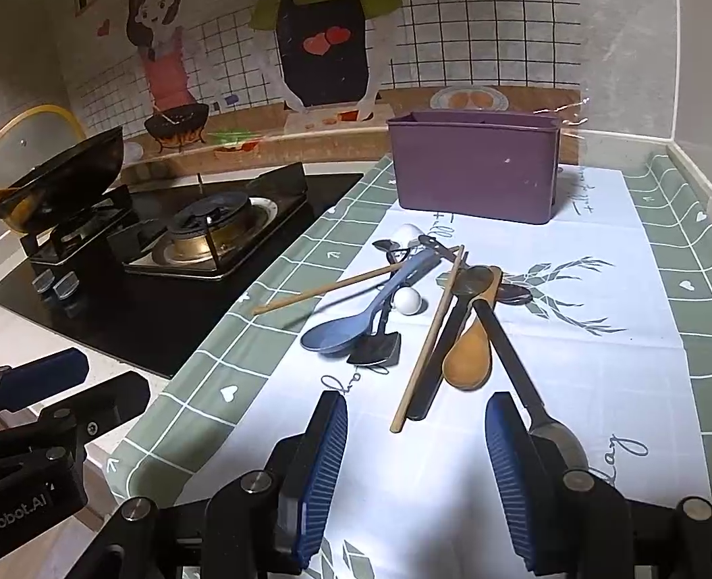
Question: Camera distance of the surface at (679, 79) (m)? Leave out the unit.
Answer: 0.392

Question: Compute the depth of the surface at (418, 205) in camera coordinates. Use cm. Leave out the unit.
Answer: 47.9

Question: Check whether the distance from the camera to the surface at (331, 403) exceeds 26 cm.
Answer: nope

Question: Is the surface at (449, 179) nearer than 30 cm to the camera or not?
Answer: nope

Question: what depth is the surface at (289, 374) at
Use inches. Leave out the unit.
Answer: 11.9

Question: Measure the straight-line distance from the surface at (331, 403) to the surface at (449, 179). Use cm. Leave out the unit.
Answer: 37.5

